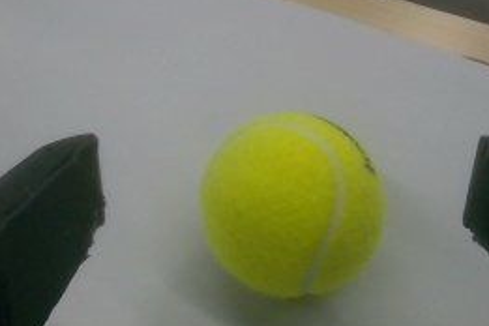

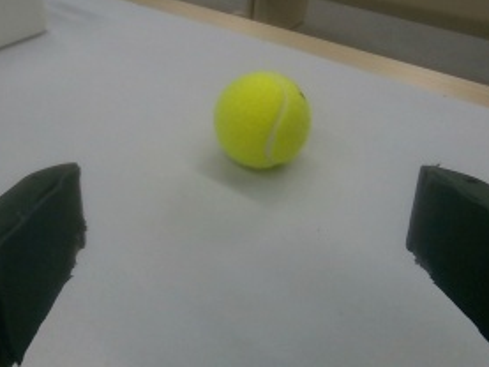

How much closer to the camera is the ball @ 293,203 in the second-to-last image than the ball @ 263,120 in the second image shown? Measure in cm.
11.6
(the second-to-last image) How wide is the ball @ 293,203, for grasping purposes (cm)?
6.2
